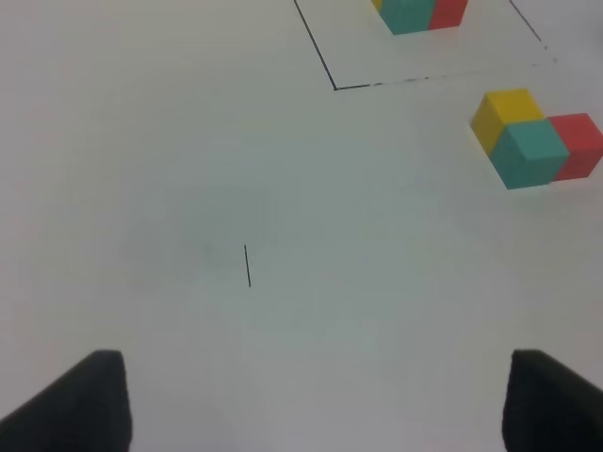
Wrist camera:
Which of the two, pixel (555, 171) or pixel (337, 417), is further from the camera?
Pixel (555, 171) is further.
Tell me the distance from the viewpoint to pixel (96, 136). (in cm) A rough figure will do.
Roughly 48 centimeters from the viewpoint.
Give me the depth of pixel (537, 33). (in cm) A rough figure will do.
Roughly 61 centimeters from the viewpoint.
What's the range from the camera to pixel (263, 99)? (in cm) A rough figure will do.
52 centimeters or so.
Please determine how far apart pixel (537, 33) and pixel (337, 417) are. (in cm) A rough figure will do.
Roughly 47 centimeters in a straight line.
